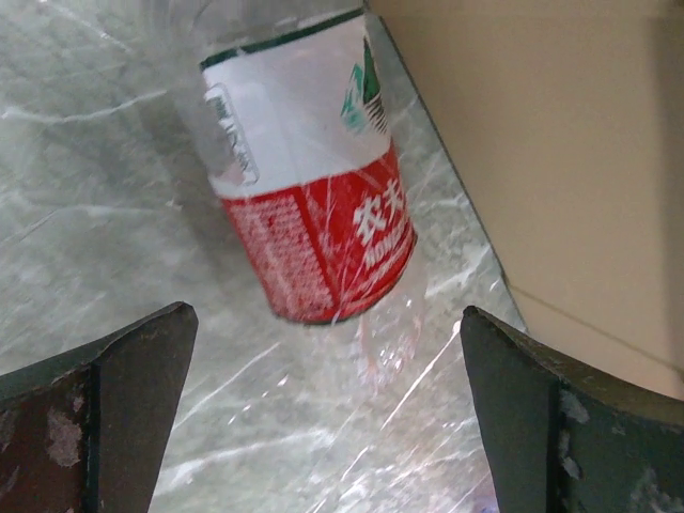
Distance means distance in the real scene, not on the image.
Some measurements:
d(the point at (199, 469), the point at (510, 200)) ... 7.8 inches
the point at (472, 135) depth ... 7.9 inches
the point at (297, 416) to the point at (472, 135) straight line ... 6.6 inches
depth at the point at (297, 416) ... 9.8 inches
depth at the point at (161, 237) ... 6.7 inches
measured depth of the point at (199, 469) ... 8.7 inches
